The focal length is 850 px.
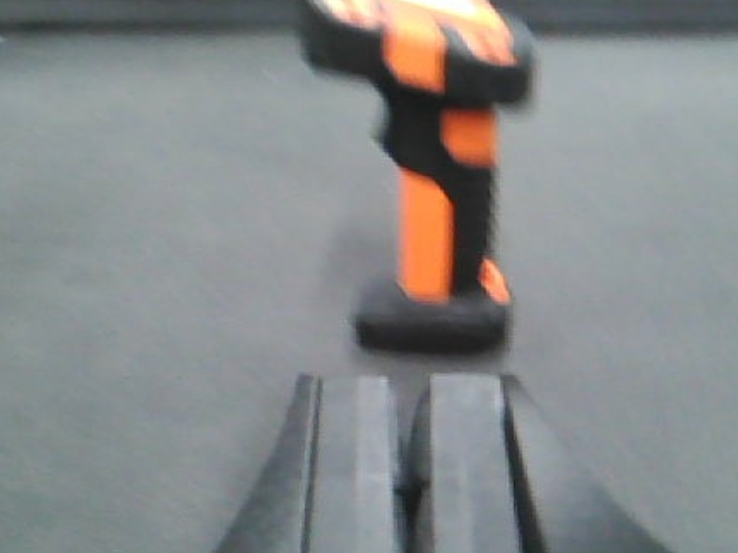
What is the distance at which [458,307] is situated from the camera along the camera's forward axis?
400mm

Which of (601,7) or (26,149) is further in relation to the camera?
(601,7)

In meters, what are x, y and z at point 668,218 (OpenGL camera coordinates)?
(0.187, 0.036, -0.522)

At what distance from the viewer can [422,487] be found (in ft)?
0.30

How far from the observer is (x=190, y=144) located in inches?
26.11

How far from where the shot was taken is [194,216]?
555mm

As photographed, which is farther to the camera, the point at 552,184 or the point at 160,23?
the point at 160,23

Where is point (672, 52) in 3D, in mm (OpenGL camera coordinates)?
(300, 222, -815)

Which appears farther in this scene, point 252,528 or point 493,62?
point 493,62

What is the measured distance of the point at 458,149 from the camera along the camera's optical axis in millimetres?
364

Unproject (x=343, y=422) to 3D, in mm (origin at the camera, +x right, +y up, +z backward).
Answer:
(-3, -17, -102)

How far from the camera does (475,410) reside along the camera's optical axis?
10.3 centimetres

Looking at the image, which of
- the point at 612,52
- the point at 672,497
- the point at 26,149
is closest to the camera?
the point at 672,497

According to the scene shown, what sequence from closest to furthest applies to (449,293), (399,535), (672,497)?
1. (399,535)
2. (672,497)
3. (449,293)

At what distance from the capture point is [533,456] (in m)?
0.09

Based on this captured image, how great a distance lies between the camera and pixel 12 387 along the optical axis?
409 mm

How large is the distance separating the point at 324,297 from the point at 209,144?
25.1 cm

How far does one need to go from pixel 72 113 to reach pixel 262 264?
0.34 meters

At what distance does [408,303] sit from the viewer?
0.41 metres

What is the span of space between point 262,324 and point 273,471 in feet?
1.14

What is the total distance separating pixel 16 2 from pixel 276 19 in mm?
317

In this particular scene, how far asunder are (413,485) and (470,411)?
13 mm

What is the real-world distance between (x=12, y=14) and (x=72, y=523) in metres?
0.86
